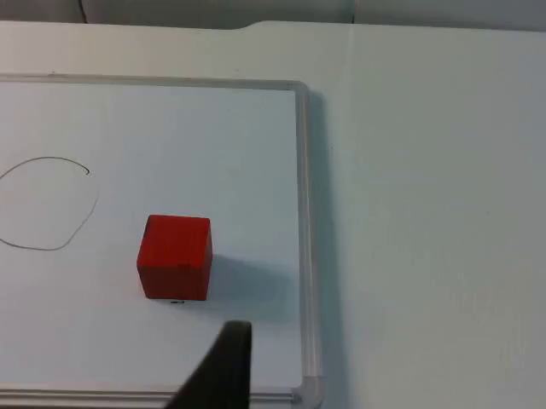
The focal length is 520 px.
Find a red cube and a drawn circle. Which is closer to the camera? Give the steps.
Red cube: pixel (175, 256), depth: about 39.7 cm
Drawn circle: pixel (47, 205), depth: about 49.1 cm
Compare the depths: 39.7 < 49.1
Closer: red cube
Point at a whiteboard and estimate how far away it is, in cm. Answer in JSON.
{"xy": [300, 214], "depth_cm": 49.8}
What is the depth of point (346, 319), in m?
0.428
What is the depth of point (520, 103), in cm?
62.8
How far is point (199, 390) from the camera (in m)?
0.083
